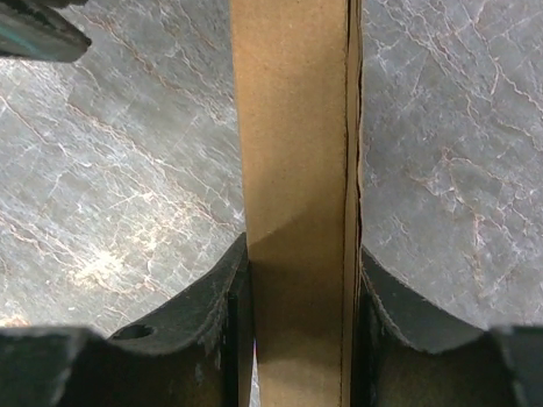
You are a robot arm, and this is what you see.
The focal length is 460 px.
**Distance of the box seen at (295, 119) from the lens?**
That's 9.7 cm.

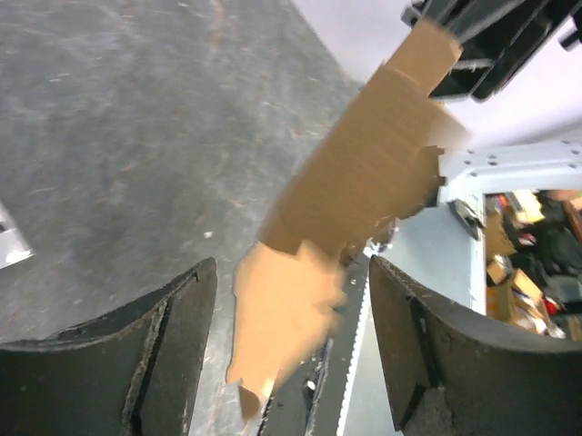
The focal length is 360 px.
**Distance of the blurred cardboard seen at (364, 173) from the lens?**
That's 15.0 cm.

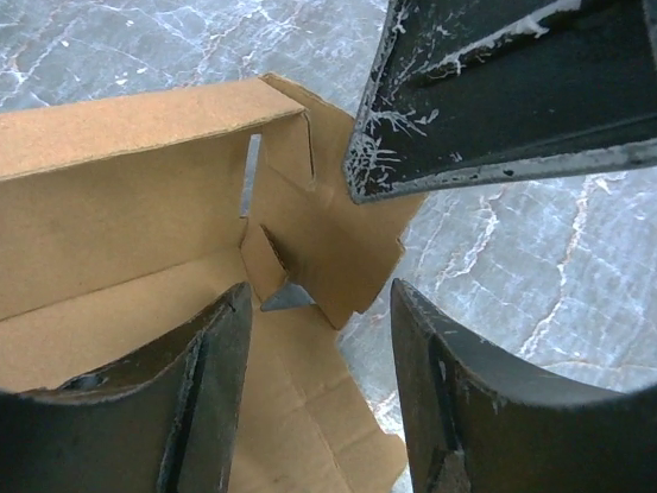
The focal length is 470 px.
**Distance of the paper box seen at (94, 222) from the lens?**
That's 13.3 cm.

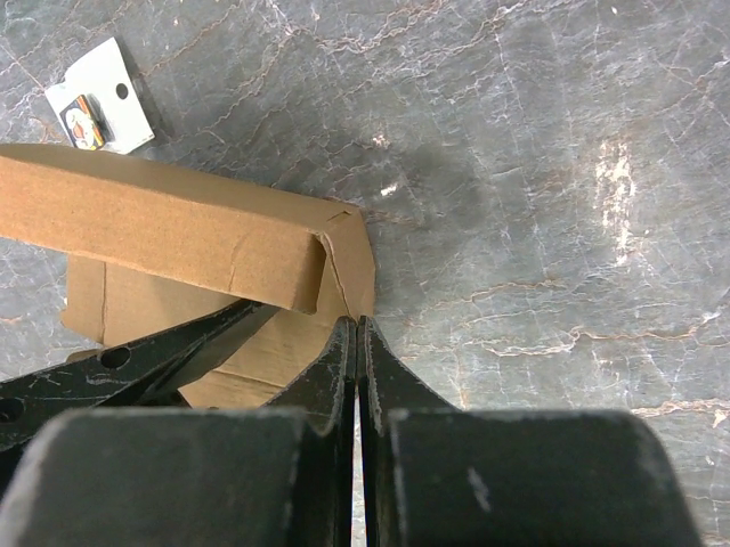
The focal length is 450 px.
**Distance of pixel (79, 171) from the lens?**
That's 13.8 cm.

